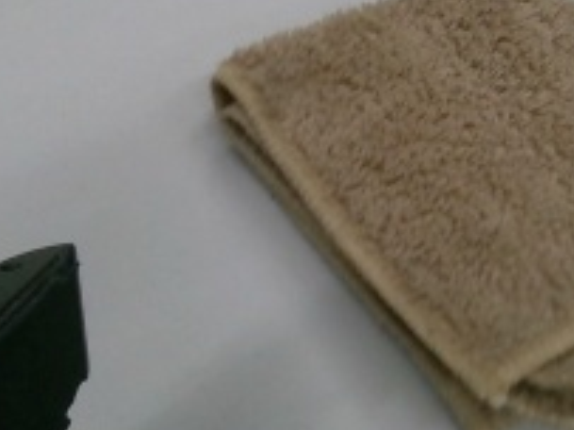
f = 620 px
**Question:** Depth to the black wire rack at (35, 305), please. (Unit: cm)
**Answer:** This photo doesn't show any black wire rack.

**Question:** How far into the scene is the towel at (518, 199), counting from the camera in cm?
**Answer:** Maybe 16.4 cm.

